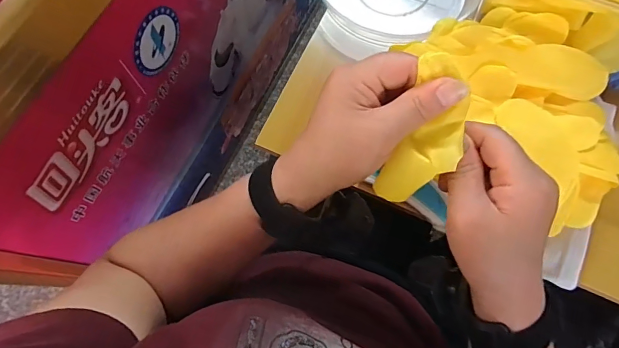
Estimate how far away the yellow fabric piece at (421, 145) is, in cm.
26.2
